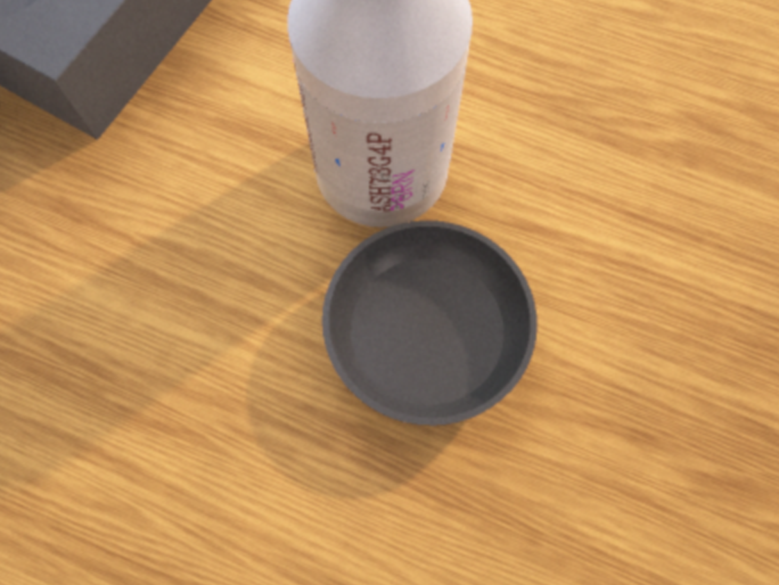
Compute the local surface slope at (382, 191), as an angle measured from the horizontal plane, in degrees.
90
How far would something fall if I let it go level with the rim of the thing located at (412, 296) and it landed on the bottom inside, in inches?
0.6
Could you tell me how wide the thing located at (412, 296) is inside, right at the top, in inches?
3.1
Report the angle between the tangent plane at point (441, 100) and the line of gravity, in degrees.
0
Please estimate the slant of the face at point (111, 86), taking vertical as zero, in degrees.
0
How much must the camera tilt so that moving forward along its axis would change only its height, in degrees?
20
